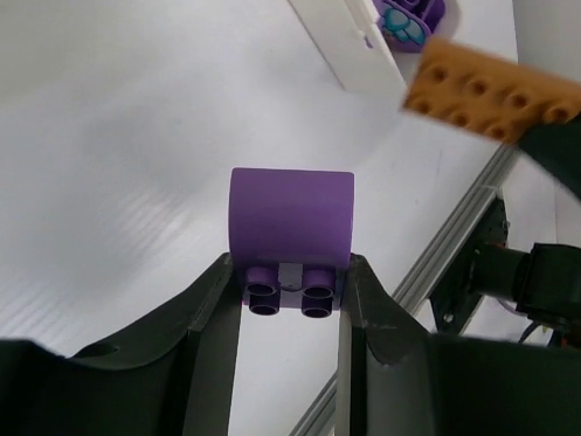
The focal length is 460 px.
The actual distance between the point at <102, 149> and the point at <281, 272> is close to 14.6 centimeters.
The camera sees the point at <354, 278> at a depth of 12.3 centimeters.
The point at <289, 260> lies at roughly 12.6 centimeters from the camera.
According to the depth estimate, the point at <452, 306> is 53.9 centimeters from the camera.
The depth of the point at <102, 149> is 23.0 centimeters.
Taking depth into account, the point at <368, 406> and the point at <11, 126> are 21.8 centimeters apart.
